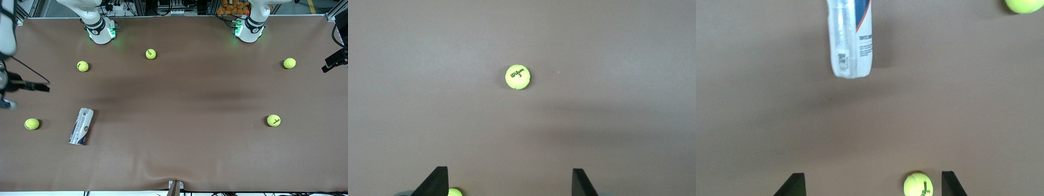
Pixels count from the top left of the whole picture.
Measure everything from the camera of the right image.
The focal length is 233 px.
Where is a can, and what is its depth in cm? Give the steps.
Position in the image: (848, 12)
Edge pixels: (827, 12), (871, 12)
Apparent span = 871 - 827 = 44 px
Physical span: about 6.5 cm
Depth = focal length * physical span / apparent span = 233 * 6.5 / 44 = 34.4 cm
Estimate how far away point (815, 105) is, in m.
0.496
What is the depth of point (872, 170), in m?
0.559
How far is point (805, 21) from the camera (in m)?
0.434
